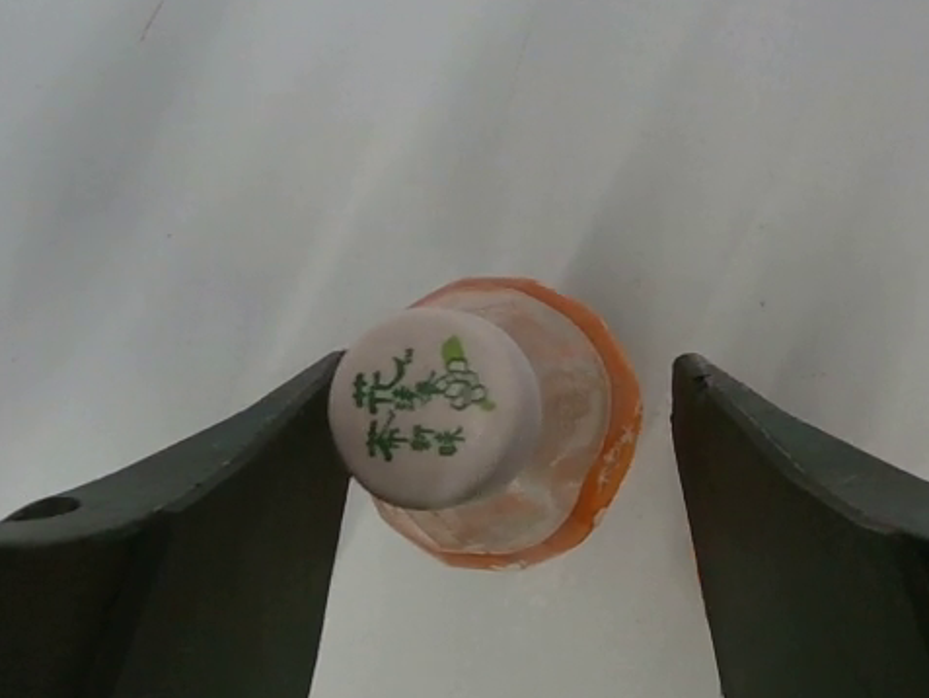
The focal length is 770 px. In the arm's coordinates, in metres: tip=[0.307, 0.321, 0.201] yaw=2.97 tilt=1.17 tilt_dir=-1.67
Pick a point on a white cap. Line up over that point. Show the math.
White cap: pixel (435, 400)
Where the gripper would land: (512, 370)
Gap right in the image ≈ -0.003 m
Gap up in the image ≈ -0.011 m
Image right, in the arm's axes = (cos(yaw), sin(yaw)) = (cos(2.97), sin(2.97)) = (-0.985, 0.171)
Image up, in the arm's axes = (-sin(yaw), cos(yaw)) = (-0.171, -0.985)
Move = gap right × image right + gap up × image up = -0.003 × (-0.985, 0.171) + (-0.011) × (-0.171, -0.985) = (0.005, 0.010) m
New position = tip + move = (0.307, 0.321) + (0.005, 0.010) = (0.312, 0.331) m
Length of the move = √(0.005² + 0.010²) = 0.011 m
Lined up before the move (within 0.02 m)? 0.011 < 0.02, so yes
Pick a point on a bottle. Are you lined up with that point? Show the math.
Bottle: pixel (485, 406)
Where the gripper would land: (512, 370)
Gap right in the image ≈ 0.004 m
Gap up in the image ≈ -0.011 m
Image right, in the arm's axes = (cos(yaw), sin(yaw)) = (cos(2.97), sin(2.97)) = (-0.985, 0.171)
Image up, in the arm's axes = (-sin(yaw), cos(yaw)) = (-0.171, -0.985)
Move = gap right × image right + gap up × image up = 0.004 × (-0.985, 0.171) + (-0.011) × (-0.171, -0.985) = (-0.002, 0.012) m
New position = tip + move = (0.307, 0.321) + (-0.002, 0.012) = (0.305, 0.333) m
Length of the move = √((-0.002)² + 0.012²) = 0.012 m
Lined up (within 0.02 m)? 0.012 < 0.02, so yes
